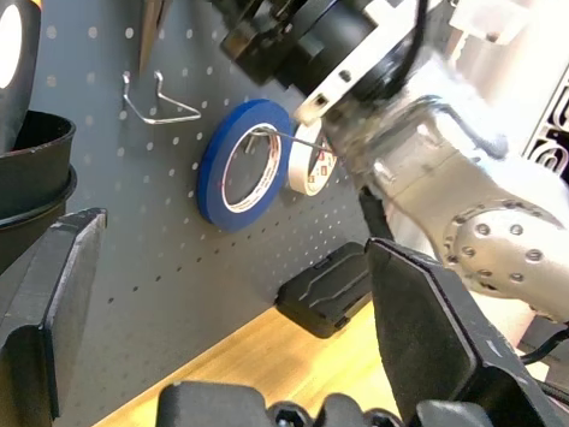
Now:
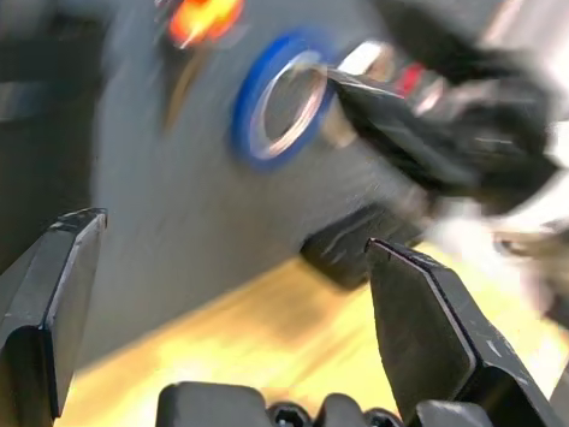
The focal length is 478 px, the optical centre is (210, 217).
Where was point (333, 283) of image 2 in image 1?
[311, 330]
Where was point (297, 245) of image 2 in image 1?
[271, 295]
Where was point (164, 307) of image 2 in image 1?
[144, 368]
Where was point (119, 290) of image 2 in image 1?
[99, 356]
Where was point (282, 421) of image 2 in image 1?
on the gripper
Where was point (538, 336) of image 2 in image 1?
hidden
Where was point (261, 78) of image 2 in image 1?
[220, 148]
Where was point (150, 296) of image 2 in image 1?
[130, 359]
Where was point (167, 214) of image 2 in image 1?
[141, 279]
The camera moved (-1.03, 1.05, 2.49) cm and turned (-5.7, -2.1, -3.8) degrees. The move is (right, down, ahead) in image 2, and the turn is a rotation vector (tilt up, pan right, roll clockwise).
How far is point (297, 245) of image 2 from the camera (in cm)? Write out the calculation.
Match in image 1: (271, 295)
Lens distortion: small
With the camera's turn undone = (271, 295) rotated by (5.7, 2.1, 3.8) degrees = (284, 252)
Shift in x = 284 - 297 = -13 px
Pixels from centre = 284 - 210 = 74 px
Depth = (focal length · move right - pixels from centre · move ahead) / shift = (478 · (-1.03) - 74 · 2.49) / (-13) = (-492.34 - 184.26) / (-13) = -676.6 / (-13) = 52.0 cm
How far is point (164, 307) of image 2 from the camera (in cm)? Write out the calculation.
Match in image 1: (144, 368)
Lens distortion: small
With the camera's turn undone = (144, 368) rotated by (5.7, 2.1, 3.8) degrees = (155, 313)
Shift in x = 155 - 164 = -9 px, too small to triangulate
Depth ≈ 39.9 cm
